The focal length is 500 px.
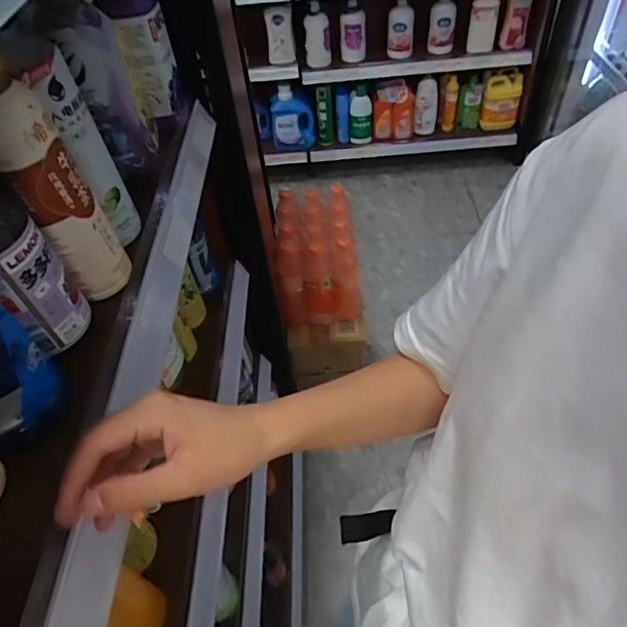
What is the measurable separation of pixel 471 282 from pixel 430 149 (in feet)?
6.745

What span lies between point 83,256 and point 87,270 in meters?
0.014

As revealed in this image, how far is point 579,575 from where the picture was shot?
0.697 ft

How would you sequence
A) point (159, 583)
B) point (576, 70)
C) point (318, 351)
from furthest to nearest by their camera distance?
point (576, 70), point (318, 351), point (159, 583)

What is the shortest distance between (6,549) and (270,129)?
2027 millimetres

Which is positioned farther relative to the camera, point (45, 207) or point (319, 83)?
point (319, 83)

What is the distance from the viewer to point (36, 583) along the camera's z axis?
1.369ft

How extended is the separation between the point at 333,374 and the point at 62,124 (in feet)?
3.234

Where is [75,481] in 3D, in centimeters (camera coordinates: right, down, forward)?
(-12.9, 9.1, 27.5)

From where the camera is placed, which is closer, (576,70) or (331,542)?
(331,542)

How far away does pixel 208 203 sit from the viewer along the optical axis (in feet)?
3.109

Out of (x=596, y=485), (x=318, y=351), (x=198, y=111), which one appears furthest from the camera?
(x=318, y=351)

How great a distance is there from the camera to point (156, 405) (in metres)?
0.296

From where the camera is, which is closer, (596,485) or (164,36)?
(596,485)

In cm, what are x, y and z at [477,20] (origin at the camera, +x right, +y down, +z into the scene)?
(57.1, -102.1, 173.7)

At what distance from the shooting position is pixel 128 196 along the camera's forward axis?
1.568ft

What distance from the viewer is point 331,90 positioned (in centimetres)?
193.3

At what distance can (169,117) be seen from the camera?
606 millimetres

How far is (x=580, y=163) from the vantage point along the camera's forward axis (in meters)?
0.238

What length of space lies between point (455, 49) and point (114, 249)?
1.827 metres

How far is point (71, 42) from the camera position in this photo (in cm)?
42.2

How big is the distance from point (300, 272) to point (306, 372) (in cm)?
29.8

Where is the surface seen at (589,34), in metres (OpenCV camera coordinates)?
(0.925, -0.934, 1.668)
